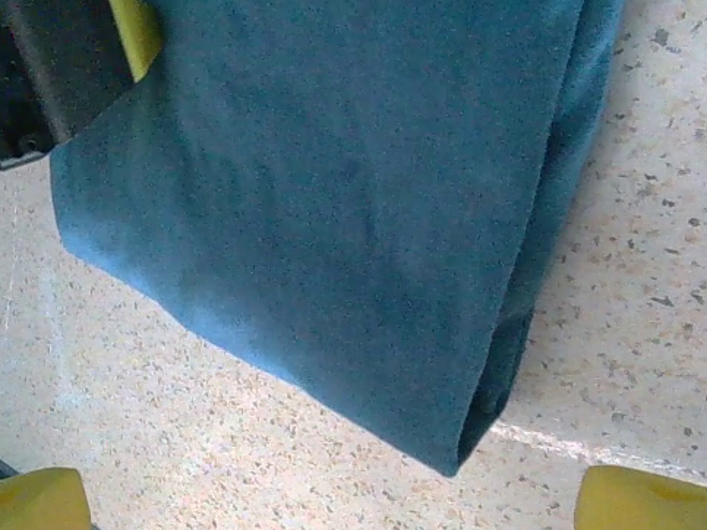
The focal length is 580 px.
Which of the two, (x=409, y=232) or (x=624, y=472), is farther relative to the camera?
(x=409, y=232)

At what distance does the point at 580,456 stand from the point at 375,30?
0.147m

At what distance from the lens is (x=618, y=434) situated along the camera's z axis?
0.571 ft

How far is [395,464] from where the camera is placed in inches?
8.98

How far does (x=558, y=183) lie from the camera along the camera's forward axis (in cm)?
15.5

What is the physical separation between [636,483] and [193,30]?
0.207 m

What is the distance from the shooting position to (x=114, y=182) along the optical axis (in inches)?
9.57

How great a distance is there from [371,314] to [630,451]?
0.087m

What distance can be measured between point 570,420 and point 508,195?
77 mm

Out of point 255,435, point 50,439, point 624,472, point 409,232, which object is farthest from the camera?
point 50,439

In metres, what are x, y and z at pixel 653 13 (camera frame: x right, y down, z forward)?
(0.075, -0.063, 0.149)

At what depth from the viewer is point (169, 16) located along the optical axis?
0.730 feet

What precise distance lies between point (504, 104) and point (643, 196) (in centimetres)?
4.5

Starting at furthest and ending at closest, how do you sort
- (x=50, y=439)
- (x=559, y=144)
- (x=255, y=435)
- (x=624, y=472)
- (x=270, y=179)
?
(x=50, y=439) → (x=255, y=435) → (x=270, y=179) → (x=559, y=144) → (x=624, y=472)

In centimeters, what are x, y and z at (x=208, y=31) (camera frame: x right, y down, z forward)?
(-5.4, -8.7, 21.3)

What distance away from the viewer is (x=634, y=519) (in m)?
0.078

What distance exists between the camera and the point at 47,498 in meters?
0.079

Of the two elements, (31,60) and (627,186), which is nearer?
(627,186)

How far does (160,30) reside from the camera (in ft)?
0.741

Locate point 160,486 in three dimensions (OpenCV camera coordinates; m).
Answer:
(-0.120, 0.138, 0.345)

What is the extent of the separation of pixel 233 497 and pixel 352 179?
200 mm

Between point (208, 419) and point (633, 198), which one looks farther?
point (208, 419)

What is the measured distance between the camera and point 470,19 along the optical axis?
15.8 cm
